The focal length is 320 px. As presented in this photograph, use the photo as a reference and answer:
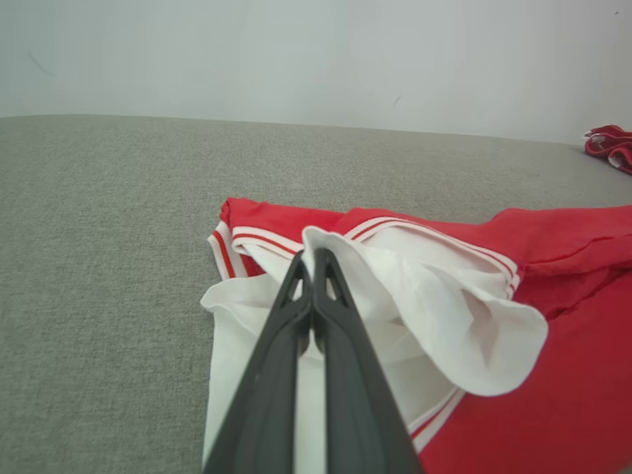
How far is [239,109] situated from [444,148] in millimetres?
329

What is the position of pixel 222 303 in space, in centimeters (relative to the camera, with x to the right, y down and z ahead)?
(-4.9, 3.5, 16.7)

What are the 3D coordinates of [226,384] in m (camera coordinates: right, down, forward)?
(-0.040, 0.065, 0.142)

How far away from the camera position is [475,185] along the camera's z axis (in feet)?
1.025

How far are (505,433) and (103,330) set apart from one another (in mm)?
193

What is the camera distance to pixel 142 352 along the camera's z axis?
0.488ft

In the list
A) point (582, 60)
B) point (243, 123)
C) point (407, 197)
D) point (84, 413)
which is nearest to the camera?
point (84, 413)

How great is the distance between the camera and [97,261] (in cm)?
18.2

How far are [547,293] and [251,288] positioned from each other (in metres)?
0.176

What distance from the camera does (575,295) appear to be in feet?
0.656

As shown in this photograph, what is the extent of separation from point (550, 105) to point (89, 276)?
0.800 meters

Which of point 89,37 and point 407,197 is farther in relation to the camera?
point 89,37

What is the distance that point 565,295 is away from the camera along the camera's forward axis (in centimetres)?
19.8

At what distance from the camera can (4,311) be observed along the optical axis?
15.2 centimetres

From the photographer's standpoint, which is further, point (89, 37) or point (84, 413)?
point (89, 37)

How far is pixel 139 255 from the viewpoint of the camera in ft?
0.619

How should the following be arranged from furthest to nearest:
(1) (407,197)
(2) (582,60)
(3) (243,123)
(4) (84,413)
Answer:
1. (2) (582,60)
2. (3) (243,123)
3. (1) (407,197)
4. (4) (84,413)

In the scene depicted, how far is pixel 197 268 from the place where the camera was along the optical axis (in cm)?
18.7

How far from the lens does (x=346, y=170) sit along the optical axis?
0.299m

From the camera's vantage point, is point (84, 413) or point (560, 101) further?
point (560, 101)

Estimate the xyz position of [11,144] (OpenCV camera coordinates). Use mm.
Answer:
(-283, -86, 277)

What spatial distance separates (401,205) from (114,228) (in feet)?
0.690

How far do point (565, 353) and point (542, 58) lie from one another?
2.017 ft
